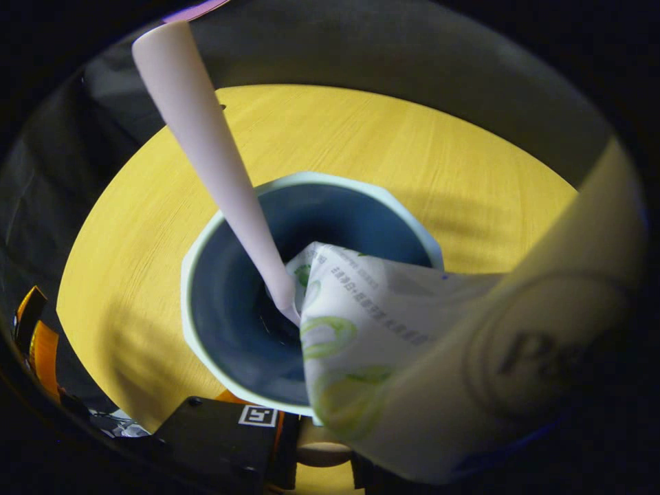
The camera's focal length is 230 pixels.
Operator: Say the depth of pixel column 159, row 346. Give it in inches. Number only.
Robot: 6.4
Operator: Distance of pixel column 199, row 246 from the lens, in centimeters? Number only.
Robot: 6.5
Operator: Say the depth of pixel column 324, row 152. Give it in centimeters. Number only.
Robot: 23.7
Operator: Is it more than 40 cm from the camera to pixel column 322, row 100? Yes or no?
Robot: No.
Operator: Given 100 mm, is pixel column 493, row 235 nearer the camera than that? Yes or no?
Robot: No.
